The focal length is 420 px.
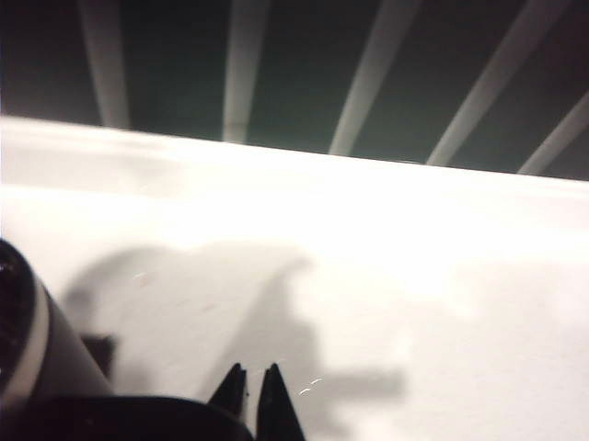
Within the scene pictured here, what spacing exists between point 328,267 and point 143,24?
19.9 centimetres

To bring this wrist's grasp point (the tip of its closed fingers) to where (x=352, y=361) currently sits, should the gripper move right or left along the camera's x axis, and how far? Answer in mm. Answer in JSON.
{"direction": "right", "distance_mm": 44}

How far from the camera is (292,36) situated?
0.751 ft

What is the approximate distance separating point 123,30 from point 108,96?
0.046 m

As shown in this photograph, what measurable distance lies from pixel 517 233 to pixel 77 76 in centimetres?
35.6

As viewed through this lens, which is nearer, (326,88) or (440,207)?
(326,88)

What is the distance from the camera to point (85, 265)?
0.286 m

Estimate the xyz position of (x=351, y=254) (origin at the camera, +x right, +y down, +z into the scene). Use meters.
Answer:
(0.040, 0.028, 0.329)

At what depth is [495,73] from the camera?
0.252 m

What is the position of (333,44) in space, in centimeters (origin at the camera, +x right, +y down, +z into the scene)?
(1.9, -9.7, 23.4)

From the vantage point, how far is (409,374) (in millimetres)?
279

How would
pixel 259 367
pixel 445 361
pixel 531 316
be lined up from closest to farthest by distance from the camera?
pixel 259 367 < pixel 445 361 < pixel 531 316

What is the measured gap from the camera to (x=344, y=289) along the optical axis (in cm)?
30.9

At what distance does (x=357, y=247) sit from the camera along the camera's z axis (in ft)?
1.096

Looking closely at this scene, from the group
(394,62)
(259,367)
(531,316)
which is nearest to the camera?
(394,62)

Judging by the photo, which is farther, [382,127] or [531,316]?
[531,316]

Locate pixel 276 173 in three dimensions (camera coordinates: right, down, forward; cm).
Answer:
(-1.7, -3.4, 30.4)

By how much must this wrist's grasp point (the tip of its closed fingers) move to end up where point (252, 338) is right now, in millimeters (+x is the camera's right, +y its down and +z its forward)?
(-22, 42, 180)

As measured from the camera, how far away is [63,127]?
272mm

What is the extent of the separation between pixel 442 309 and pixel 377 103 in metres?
0.159

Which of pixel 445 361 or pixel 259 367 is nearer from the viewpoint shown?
pixel 259 367

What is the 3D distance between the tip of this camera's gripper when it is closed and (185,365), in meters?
0.183

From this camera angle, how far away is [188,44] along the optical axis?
0.230 metres

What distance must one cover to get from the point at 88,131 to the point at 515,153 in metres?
0.300

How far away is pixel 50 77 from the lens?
9.56 inches

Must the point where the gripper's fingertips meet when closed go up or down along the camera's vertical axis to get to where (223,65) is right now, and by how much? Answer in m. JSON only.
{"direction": "up", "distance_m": 0.126}

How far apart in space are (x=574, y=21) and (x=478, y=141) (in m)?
0.091
